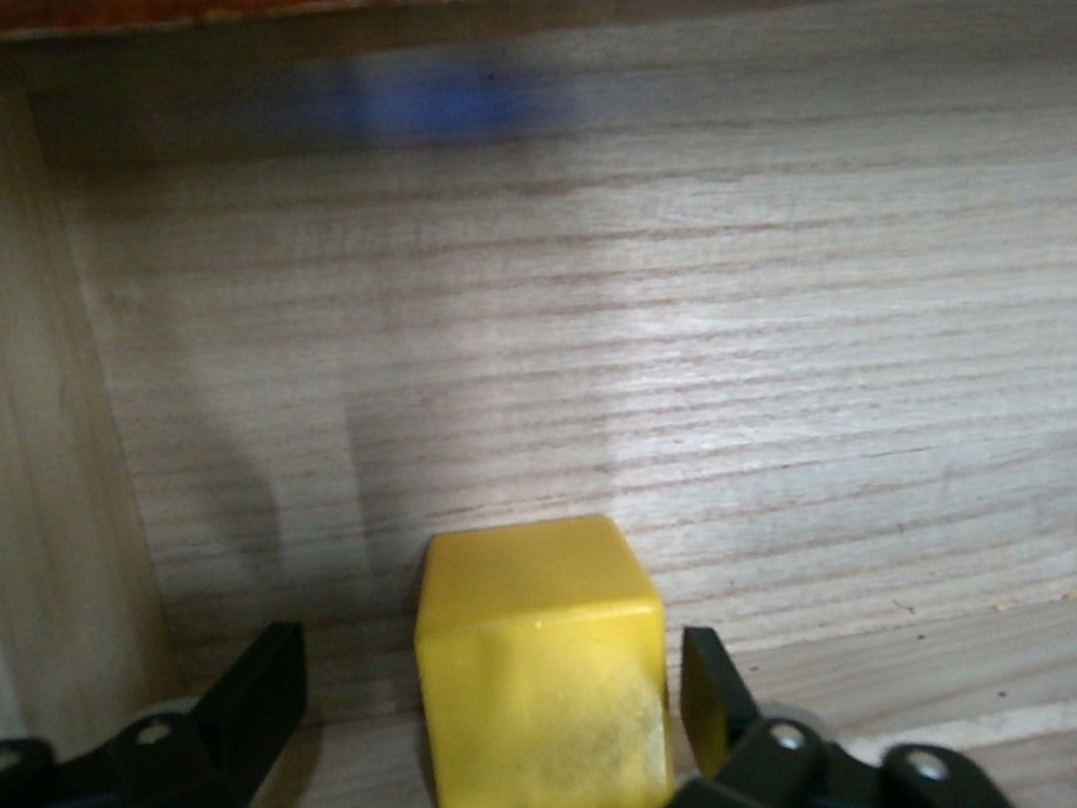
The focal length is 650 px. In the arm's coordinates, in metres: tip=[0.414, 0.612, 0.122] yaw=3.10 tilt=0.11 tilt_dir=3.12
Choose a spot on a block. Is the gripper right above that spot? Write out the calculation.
Block: at (539, 665)
Spot straight below the gripper: (499, 643)
Gap right in the picture: about 0.007 m
Gap up in the picture: about 0.011 m (as if seen from straight overhead; perspective puts the point's pixel below the landing spot)
Picture right, in the arm's axes = (cos(yaw), sin(yaw)) = (cos(3.10), sin(3.10)) = (-0.999, 0.042)
Picture up, in the arm's axes = (-sin(yaw), cos(yaw)) = (-0.042, -0.999)
Move = gap right * picture right + gap up * picture up = 0.007 * (-0.999, 0.042) + 0.011 * (-0.042, -0.999) = (-0.007, -0.011) m
New position = tip + move = (0.414, 0.612) + (-0.007, -0.011) = (0.407, 0.601) m
Length of the move = sqrt((-0.007)^2 + (-0.011)^2) = 0.013 m
Lined up (within 0.02 m)? 0.013 < 0.02, so yes
